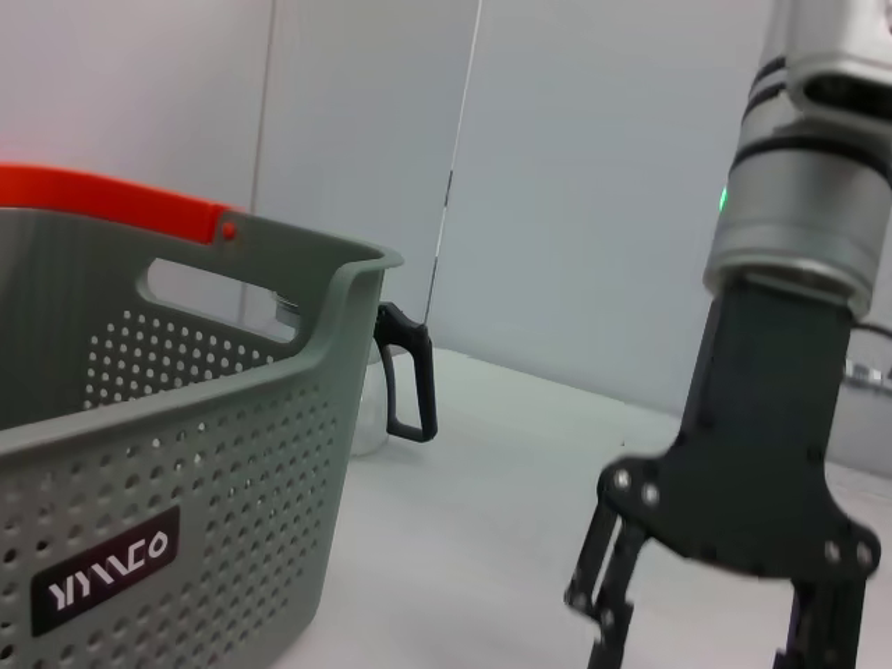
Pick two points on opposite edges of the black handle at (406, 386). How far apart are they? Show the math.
Physical size: about 10.3 cm
Endpoints: (401, 311), (411, 439)
Size in the image = sqrt((411 - 401)^2 + (439 - 311)^2) = 128 px
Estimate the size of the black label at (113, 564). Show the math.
Physical size: about 5.5 cm
Endpoints: (32, 608), (179, 530)
Size in the image = sqrt((179 - 32)^2 + (608 - 530)^2) = 166 px
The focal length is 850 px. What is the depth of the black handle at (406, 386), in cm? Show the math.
Distance = focal length * physical size / size in the image = 850 * 10.3 / 128 = 68.4 cm
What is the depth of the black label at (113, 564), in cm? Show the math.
Distance = focal length * physical size / size in the image = 850 * 5.5 / 166 = 28.2 cm
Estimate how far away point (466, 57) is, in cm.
95.9
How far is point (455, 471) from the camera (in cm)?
67.1
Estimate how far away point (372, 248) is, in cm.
41.4
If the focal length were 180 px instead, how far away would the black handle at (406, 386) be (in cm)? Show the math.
Distance = focal length * physical size / size in the image = 180 * 10.3 / 128 = 14.5 cm
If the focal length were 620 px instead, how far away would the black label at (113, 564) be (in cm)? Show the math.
Distance = focal length * physical size / size in the image = 620 * 5.5 / 166 = 20.5 cm
